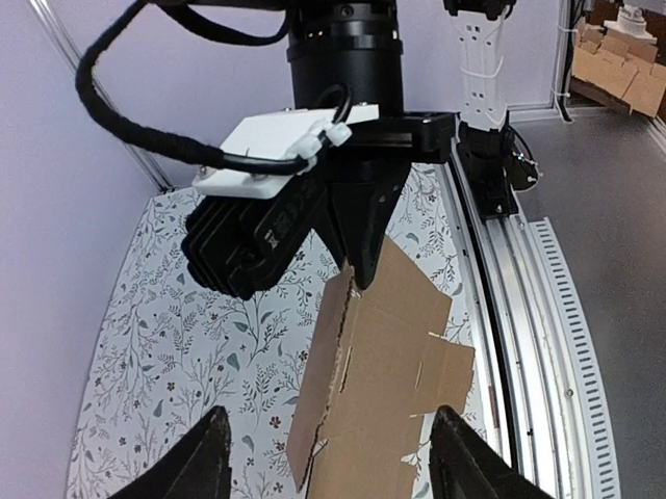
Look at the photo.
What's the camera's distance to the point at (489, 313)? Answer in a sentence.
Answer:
The point at (489, 313) is at a depth of 0.464 m.
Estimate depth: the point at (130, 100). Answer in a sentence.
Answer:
The point at (130, 100) appears at a camera distance of 0.702 m.
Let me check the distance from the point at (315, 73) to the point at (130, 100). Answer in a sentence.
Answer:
The real-world distance between the point at (315, 73) and the point at (130, 100) is approximately 0.769 m.
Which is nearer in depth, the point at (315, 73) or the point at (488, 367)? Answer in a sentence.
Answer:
Comparing how far the point at (315, 73) and the point at (488, 367) are from the camera, the nearer is the point at (315, 73).
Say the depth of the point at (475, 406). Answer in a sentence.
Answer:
The point at (475, 406) is at a depth of 0.386 m.
